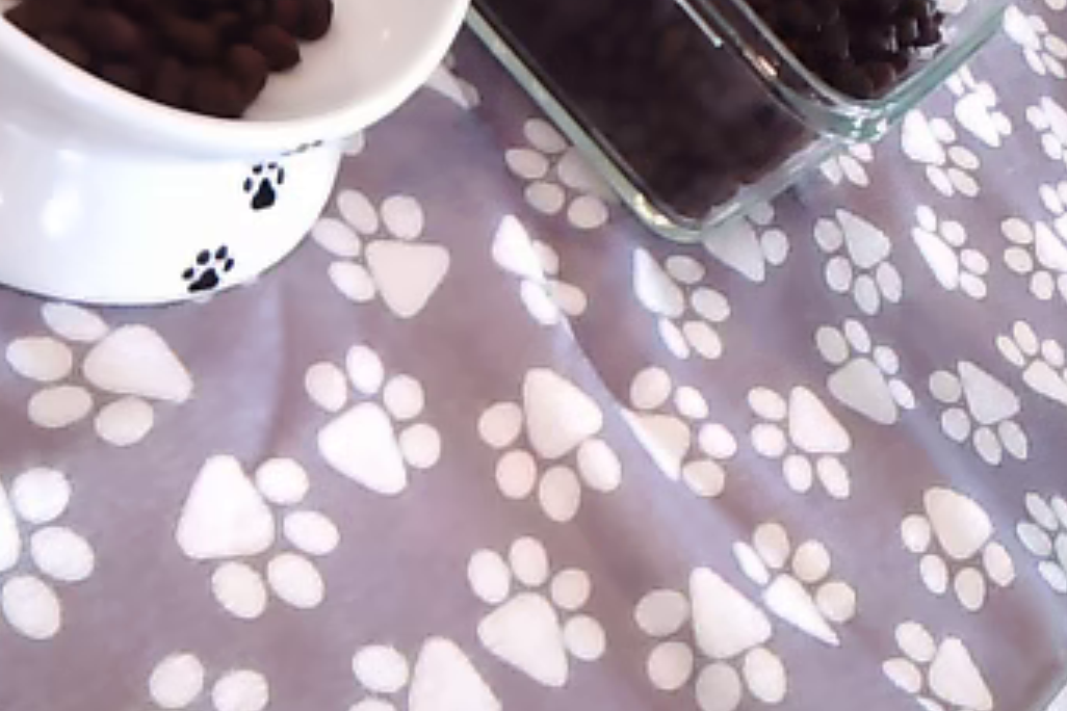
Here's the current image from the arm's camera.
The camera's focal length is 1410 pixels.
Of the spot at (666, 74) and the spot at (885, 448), the spot at (666, 74) is higher.
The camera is nine inches above the tabletop.
